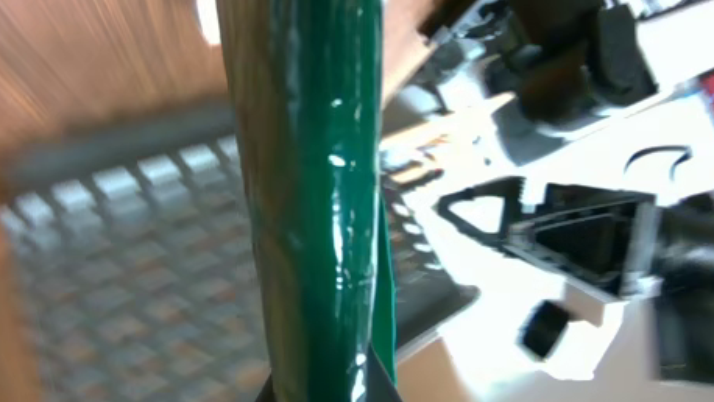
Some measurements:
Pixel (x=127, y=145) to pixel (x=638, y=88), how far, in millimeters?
Approx. 395 mm
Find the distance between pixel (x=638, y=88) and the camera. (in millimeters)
Approx. 362 mm
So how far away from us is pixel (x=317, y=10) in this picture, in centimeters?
Approx. 5 cm
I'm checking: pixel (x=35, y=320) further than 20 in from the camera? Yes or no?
No
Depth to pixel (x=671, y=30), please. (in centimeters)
Approx. 39 cm
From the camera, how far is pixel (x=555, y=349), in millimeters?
Approx. 355 mm
